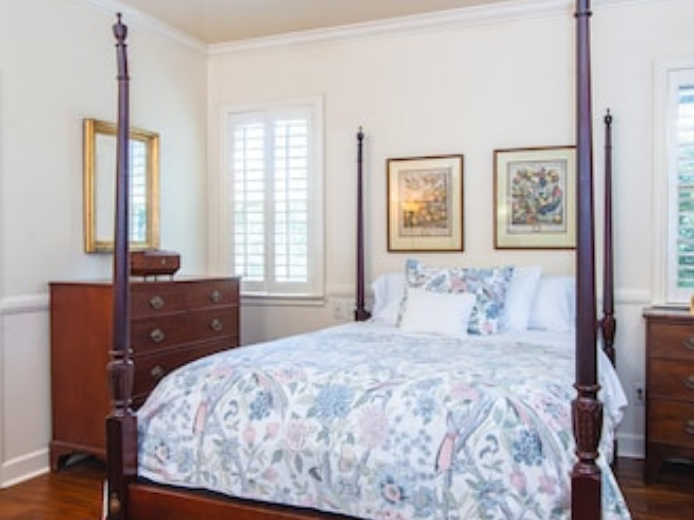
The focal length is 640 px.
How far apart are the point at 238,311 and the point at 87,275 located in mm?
960

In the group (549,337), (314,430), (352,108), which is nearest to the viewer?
(314,430)

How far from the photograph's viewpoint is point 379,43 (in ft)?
14.7

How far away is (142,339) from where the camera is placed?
11.9 ft

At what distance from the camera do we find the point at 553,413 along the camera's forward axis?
1.92 meters

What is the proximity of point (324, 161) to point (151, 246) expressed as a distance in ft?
4.43

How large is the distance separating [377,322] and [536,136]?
1577mm

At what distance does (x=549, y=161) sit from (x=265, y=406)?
260 centimetres

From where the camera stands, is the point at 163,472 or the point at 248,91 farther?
the point at 248,91

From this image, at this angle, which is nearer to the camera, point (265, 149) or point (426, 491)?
point (426, 491)

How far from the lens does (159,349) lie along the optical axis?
147 inches

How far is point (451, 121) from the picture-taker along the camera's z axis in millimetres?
4278

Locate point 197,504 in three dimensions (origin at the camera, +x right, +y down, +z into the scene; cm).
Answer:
(-52, 87, 231)

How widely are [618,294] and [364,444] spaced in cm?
238

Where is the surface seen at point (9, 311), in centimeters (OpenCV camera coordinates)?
(-181, 28, 358)

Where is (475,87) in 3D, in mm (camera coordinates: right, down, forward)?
(864, -1153, 4200)

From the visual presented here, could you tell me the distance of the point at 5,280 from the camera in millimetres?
3565

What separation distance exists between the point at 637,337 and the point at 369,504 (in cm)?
243

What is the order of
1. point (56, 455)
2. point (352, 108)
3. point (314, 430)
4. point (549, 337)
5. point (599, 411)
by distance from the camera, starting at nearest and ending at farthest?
point (599, 411) → point (314, 430) → point (549, 337) → point (56, 455) → point (352, 108)

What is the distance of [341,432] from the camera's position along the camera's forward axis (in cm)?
211

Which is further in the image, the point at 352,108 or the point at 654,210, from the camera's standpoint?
the point at 352,108

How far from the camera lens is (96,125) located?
404 cm

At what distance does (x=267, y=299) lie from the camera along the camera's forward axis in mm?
4844
